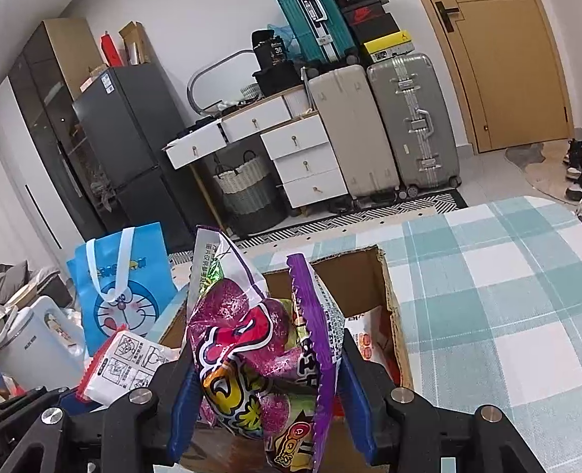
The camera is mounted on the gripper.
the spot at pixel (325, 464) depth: 0.16m
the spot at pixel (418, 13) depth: 1.59m
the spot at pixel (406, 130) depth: 1.57m
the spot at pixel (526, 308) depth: 0.26m
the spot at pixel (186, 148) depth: 1.96m
